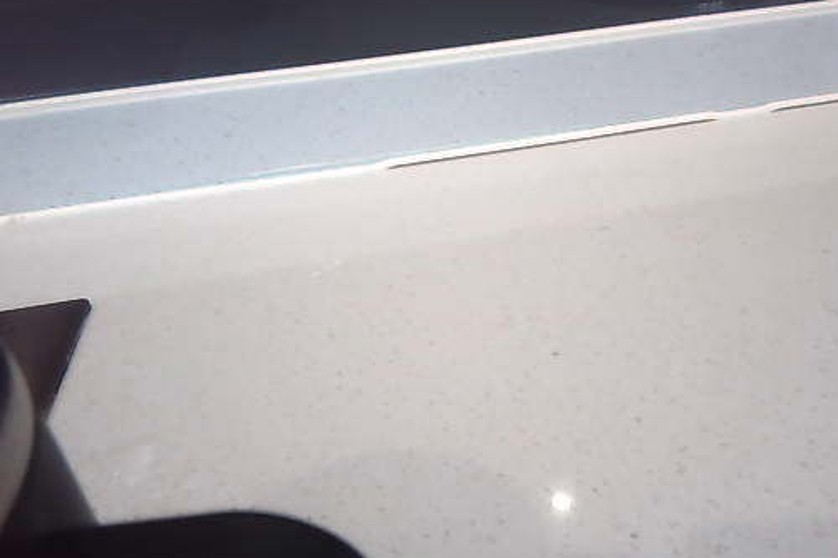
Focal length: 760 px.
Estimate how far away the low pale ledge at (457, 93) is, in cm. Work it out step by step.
Actual size ≈ 5.1 cm
Opposite edges: (452, 52), (464, 147)
Size in pixels = √((464 − 452)² + (147 − 52)²) = 96 px
Distance from the camera = focal length × actual size ÷ size in pixels = 760 × 5.1 ÷ 96 = 40.4 cm
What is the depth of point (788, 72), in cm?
45.0
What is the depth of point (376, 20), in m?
0.406
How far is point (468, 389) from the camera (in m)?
0.257
